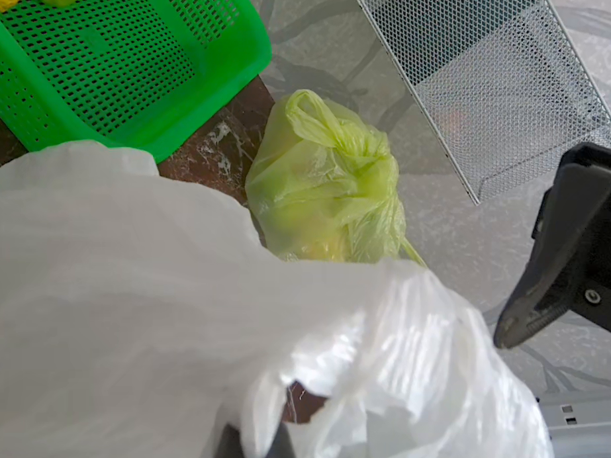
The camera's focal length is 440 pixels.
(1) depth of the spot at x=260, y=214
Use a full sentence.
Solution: Along the camera's viewing axis, the spot at x=260, y=214 is 54.7 cm out.
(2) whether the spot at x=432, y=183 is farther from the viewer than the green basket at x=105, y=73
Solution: yes
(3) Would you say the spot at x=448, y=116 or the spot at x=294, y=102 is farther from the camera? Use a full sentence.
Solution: Comparing the spot at x=448, y=116 with the spot at x=294, y=102, the object at greater depth is the spot at x=448, y=116.
